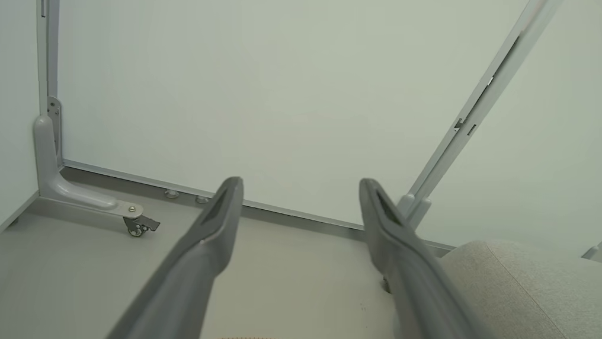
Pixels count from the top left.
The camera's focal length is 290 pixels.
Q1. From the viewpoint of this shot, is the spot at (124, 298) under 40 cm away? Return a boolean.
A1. false

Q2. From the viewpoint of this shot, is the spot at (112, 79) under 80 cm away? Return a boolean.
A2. true

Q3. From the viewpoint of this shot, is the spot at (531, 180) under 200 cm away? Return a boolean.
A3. true

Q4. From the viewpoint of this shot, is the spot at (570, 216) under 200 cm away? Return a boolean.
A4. true

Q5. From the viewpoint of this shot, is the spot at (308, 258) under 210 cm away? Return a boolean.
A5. true

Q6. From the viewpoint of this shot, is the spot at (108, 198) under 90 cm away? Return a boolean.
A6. true

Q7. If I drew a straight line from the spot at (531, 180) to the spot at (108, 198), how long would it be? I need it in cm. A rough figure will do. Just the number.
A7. 122

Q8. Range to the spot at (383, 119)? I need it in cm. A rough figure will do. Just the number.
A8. 76

